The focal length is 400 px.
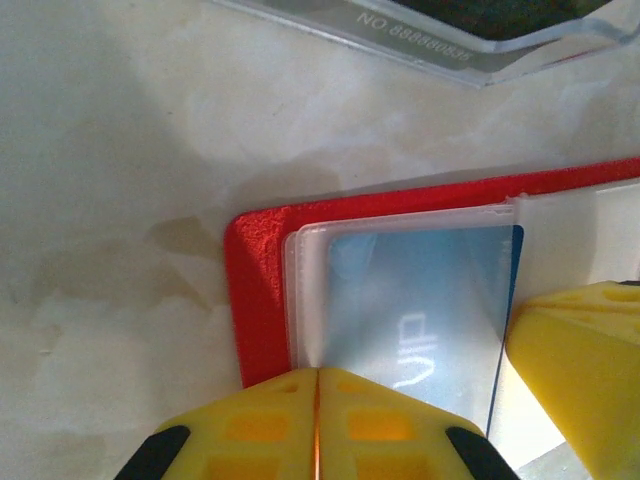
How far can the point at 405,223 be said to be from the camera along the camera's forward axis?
9.3 cm

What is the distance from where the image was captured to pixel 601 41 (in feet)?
0.221

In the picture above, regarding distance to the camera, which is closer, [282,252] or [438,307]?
[282,252]

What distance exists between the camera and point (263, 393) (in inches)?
2.97

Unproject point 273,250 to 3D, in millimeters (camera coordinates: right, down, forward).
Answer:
(-8, 1, 82)

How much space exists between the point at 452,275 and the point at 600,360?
36 mm

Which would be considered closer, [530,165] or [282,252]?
[282,252]

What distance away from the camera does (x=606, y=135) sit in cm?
12.0

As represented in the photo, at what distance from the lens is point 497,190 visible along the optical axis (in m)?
0.103

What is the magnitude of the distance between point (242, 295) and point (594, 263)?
0.116 m

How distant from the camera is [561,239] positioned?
0.117 m

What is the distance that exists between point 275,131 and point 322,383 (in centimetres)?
5.1

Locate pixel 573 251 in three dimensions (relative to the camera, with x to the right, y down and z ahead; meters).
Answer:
(0.081, 0.003, 0.121)

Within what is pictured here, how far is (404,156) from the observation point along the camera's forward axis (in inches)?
3.56

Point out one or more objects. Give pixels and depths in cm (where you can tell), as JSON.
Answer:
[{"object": "clear pocket", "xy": [311, 301]}, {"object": "blue card", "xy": [420, 311], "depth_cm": 10.2}]

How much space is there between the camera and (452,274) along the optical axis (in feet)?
0.338

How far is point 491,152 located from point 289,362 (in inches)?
2.89

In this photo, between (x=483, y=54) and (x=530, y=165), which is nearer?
(x=483, y=54)
